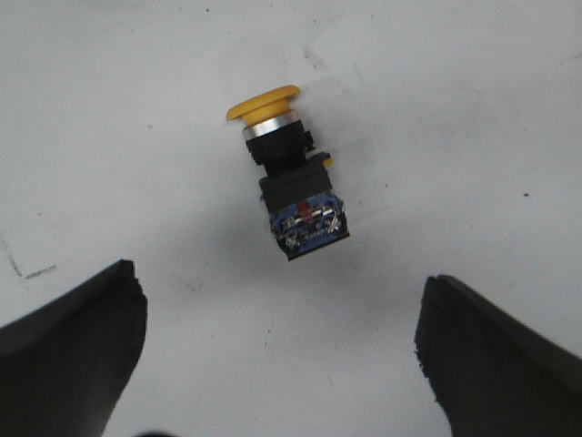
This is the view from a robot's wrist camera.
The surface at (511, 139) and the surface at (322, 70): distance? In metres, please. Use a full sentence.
Taking depth into account, the surface at (511, 139) and the surface at (322, 70) are 0.108m apart.
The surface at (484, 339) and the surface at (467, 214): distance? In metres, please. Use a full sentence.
Taking depth into account, the surface at (484, 339) and the surface at (467, 214) are 0.167m apart.
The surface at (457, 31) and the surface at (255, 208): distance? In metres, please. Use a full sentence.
Taking depth into account, the surface at (457, 31) and the surface at (255, 208) are 0.142m apart.
